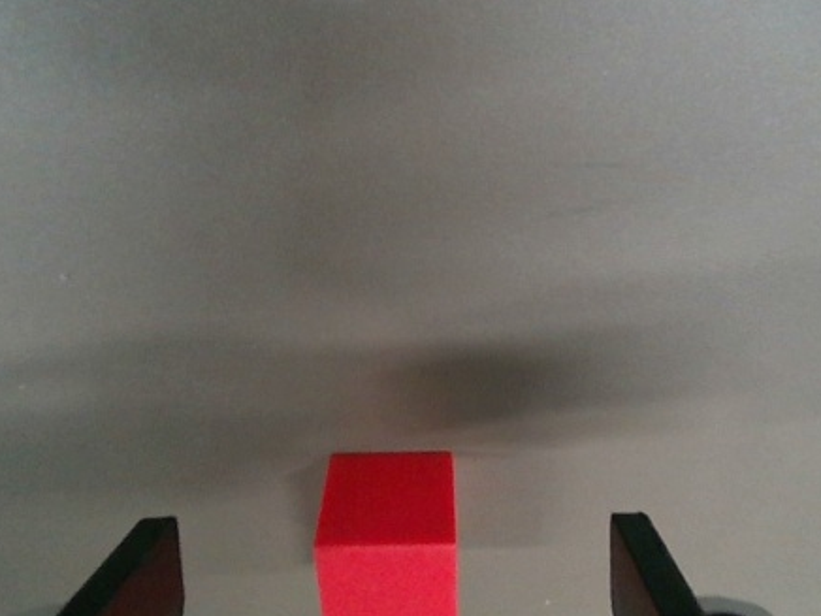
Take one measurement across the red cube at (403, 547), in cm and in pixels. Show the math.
Physical size ≈ 3.4 cm
Opposite edges: (315, 549), (456, 546)
Size in the image = √((456 − 315)² + (549 − 546)²) = 141 px
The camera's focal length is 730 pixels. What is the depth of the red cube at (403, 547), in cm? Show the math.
Distance from the camera = focal length × physical size / size in the image = 730 × 3.4 / 141 = 17.6 cm
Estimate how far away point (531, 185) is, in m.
0.17
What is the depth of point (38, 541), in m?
0.22
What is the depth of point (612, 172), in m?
0.17
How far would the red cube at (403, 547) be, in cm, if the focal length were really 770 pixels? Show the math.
Distance from the camera = focal length × physical size / size in the image = 770 × 3.4 / 141 = 18.6 cm
